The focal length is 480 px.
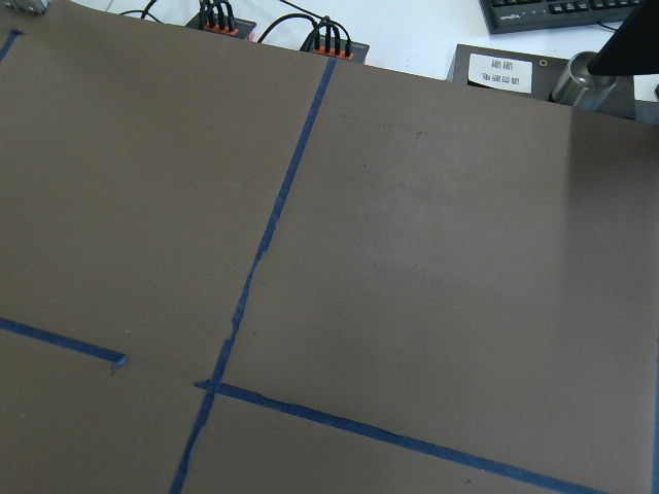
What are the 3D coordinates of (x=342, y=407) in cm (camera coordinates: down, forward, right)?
(14.8, 43.6, 1.1)

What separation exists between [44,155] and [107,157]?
7.2cm

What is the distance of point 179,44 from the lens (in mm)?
587

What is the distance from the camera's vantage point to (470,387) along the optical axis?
1.448ft

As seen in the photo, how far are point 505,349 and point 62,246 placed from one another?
0.459 meters

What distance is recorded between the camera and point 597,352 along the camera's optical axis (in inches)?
17.78

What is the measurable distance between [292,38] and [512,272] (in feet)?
1.531

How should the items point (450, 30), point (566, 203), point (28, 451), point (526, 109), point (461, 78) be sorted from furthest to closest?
1. point (450, 30)
2. point (461, 78)
3. point (526, 109)
4. point (566, 203)
5. point (28, 451)

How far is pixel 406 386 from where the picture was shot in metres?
0.442

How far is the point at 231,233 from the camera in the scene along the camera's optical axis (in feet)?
1.636

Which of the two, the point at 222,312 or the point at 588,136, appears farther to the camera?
the point at 588,136

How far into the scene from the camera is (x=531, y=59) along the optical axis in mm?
612

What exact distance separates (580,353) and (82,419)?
0.467 metres

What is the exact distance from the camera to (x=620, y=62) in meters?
0.506

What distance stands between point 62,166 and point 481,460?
0.525 meters

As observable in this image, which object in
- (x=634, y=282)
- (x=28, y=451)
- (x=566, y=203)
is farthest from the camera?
(x=566, y=203)

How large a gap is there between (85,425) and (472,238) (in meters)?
0.412

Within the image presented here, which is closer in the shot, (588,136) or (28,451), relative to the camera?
(28,451)

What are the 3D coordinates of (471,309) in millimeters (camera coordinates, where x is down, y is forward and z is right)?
(63, 468, 138)

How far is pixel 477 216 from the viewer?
50.2 centimetres

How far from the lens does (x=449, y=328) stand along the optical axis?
0.461 metres

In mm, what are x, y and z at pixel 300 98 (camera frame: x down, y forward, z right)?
(-172, 557, -36)
